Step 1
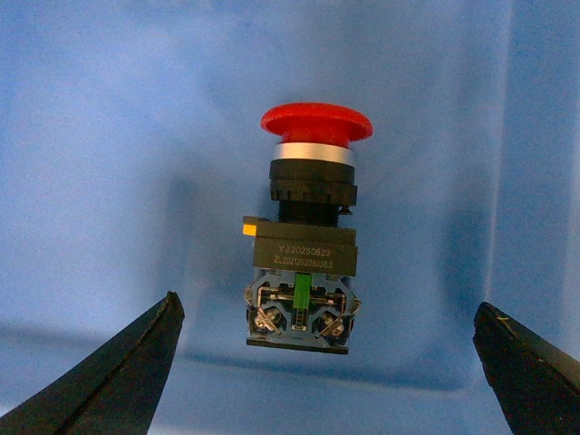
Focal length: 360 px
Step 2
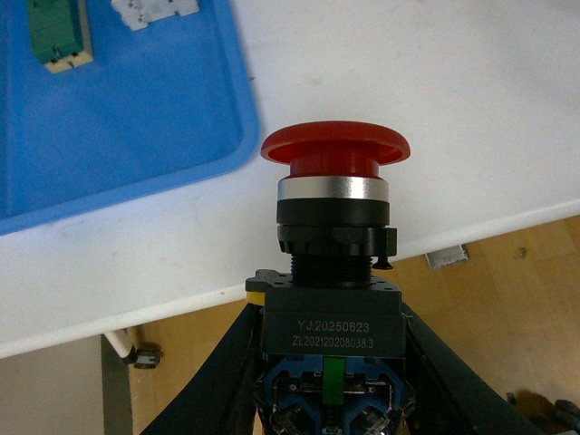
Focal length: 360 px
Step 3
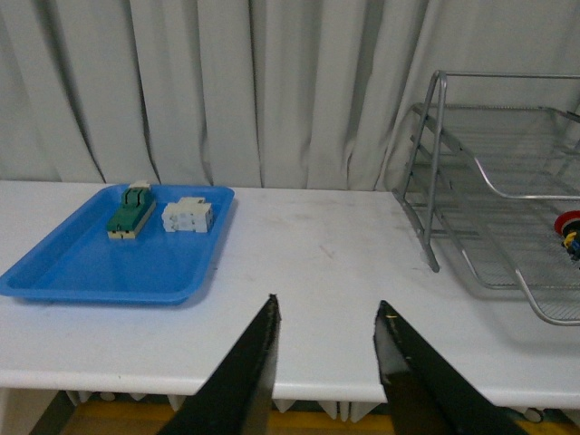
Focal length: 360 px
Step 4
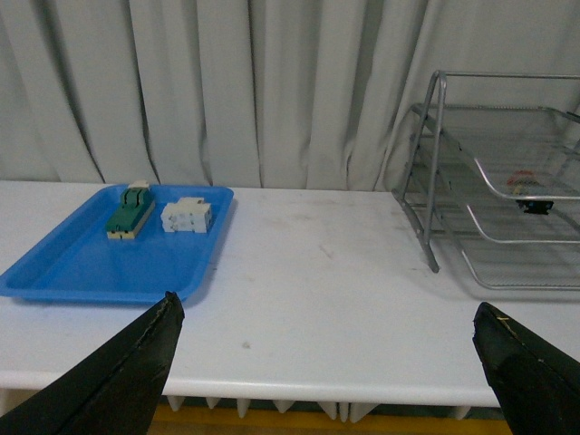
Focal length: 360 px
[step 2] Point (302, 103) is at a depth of 0.32m.
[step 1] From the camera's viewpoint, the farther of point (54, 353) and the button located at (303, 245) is point (54, 353).
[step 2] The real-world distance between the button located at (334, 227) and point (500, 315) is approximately 1.13m.
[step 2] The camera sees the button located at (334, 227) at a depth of 0.08m.
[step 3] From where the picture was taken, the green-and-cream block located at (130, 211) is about 0.66m away.
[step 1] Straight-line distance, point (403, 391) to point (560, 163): 0.10m.
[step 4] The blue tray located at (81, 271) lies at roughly 0.54m from the camera.
